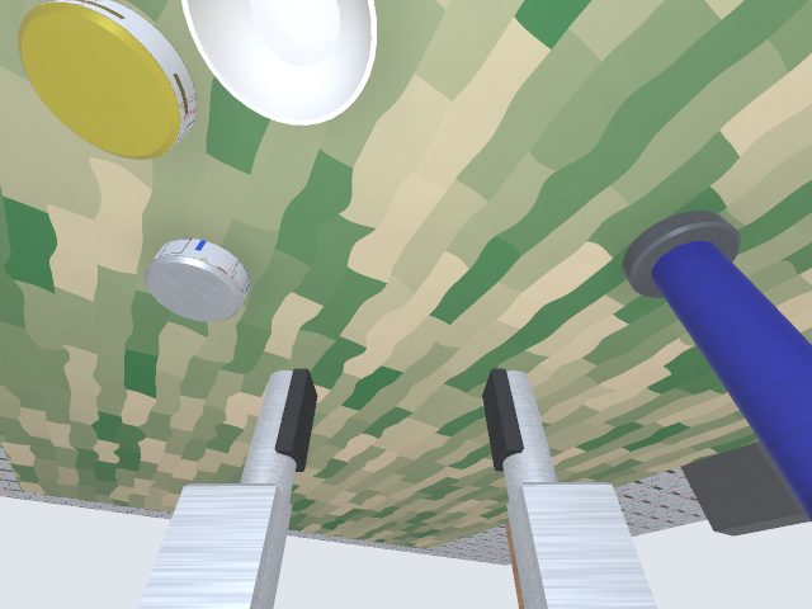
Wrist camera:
Q1. Approach-axis distance from fingertips to the bowl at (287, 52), please. No need to be exact. Say it as you would aloud.
A1. twenty-one centimetres

Q2. distance left right from fingers to the bowl? No need to be exact. Say it as you would aloud.
A2. seven centimetres left

Q3. What's the spacing between the jaw tips and the can at (108, 76)? No need to be exact. Say it as you would aloud.
A3. twenty-five centimetres

Q4. Compute the lateral displacement of the point at (412, 198) from the center of the fingertips. No need to be exact. Say it as you would aloud.
A4. one centimetre right

